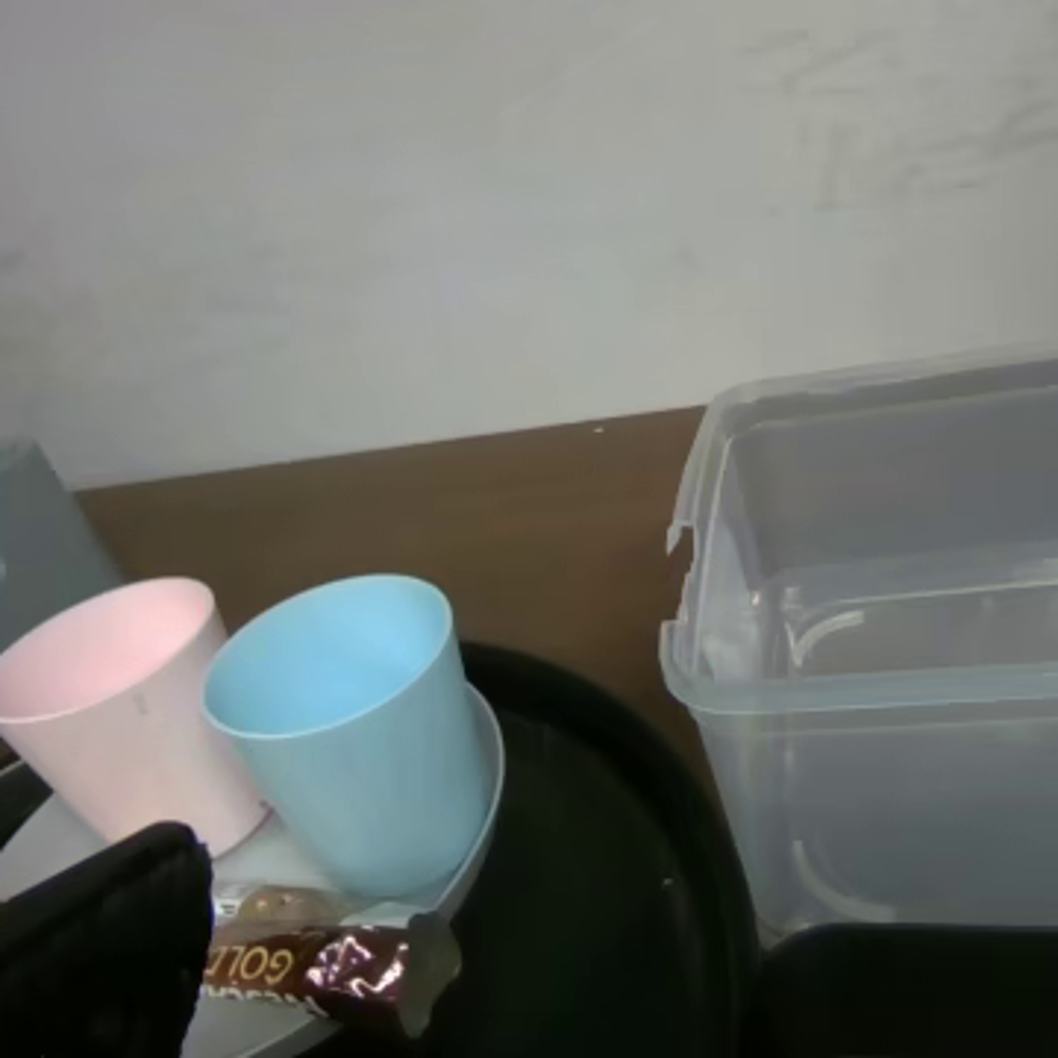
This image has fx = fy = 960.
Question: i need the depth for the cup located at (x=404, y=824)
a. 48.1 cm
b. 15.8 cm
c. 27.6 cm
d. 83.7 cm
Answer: c. 27.6 cm

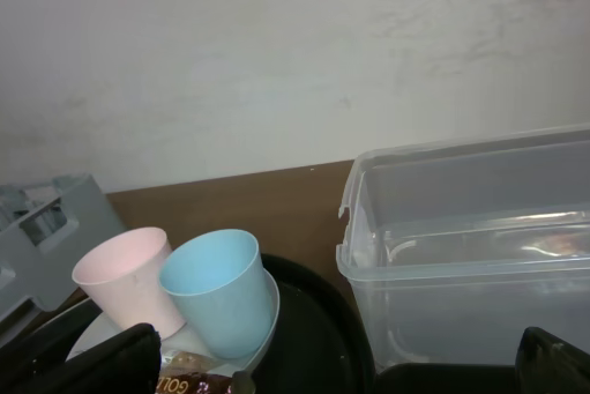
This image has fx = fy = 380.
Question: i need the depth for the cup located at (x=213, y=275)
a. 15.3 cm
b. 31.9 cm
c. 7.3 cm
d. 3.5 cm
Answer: b. 31.9 cm

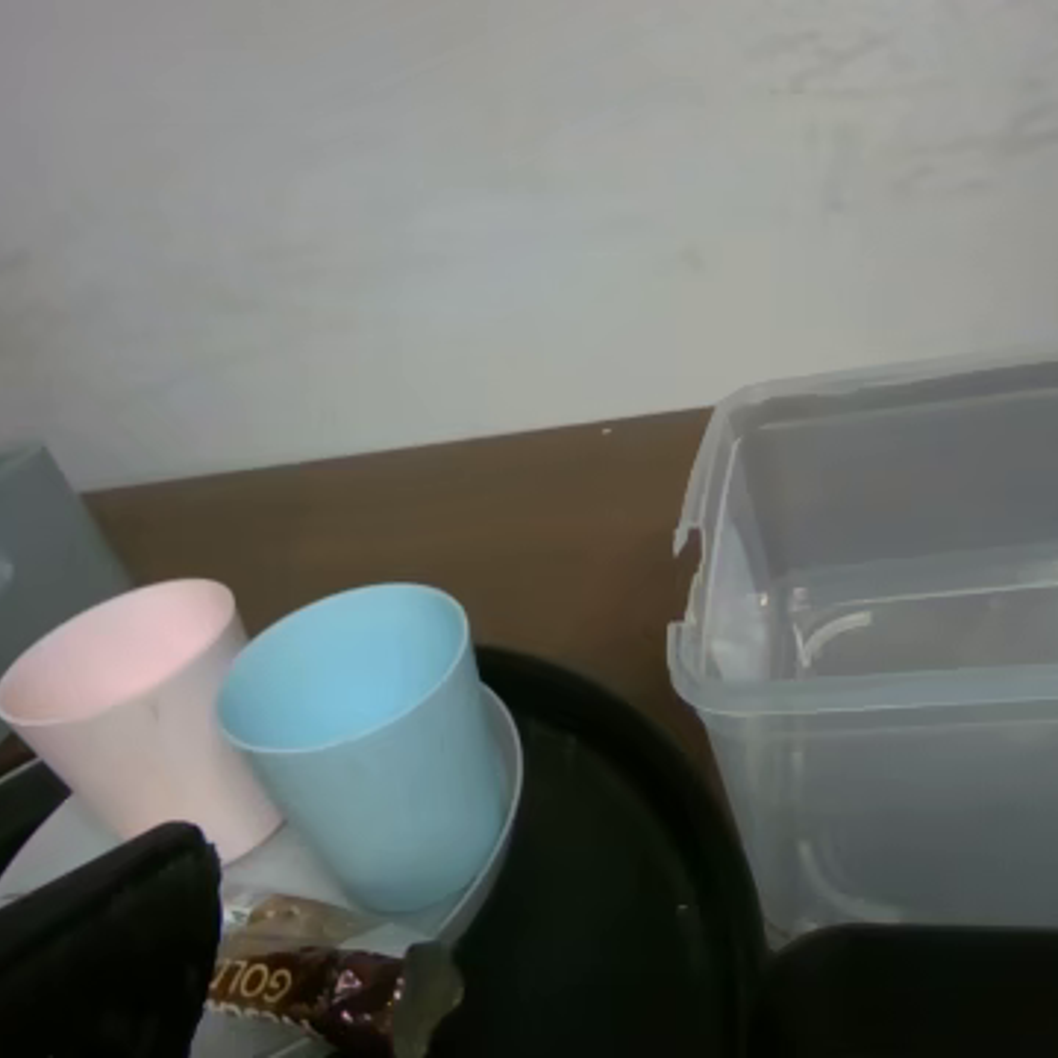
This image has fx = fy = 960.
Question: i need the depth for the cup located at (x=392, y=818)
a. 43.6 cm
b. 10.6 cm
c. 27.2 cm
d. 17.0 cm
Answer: c. 27.2 cm

